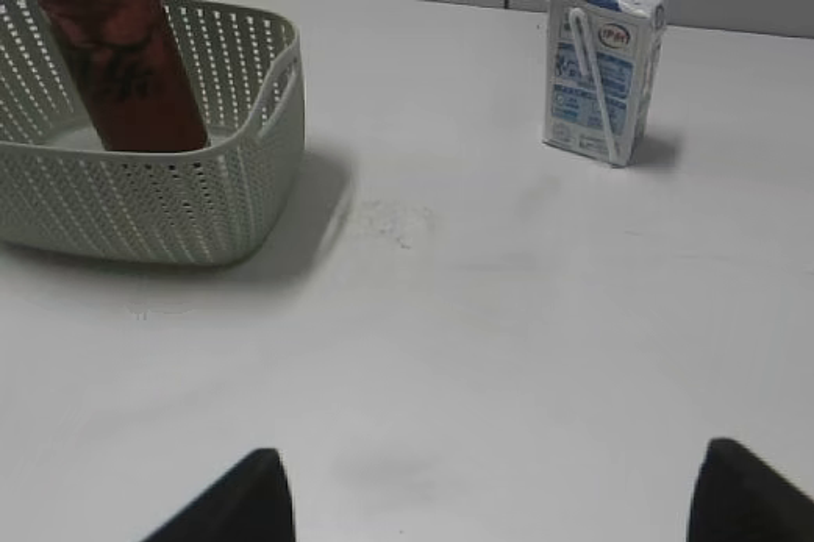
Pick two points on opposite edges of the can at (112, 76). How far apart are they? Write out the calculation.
Actual span ≈ 5.3 cm
Endpoints: (77, 90), (178, 53)
Apparent span = sqrt((178 - 77)^2 + (90 - 53)^2) = 108 px
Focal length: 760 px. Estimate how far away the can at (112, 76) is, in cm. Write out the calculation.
Depth = focal length * actual span / apparent span = 760 * 5.3 / 108 = 37.3 cm
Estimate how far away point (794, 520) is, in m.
0.09
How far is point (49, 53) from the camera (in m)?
0.47
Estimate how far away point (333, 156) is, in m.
0.51
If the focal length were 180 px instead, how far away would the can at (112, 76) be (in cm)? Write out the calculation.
Depth = focal length * actual span / apparent span = 180 * 5.3 / 108 = 8.8 cm
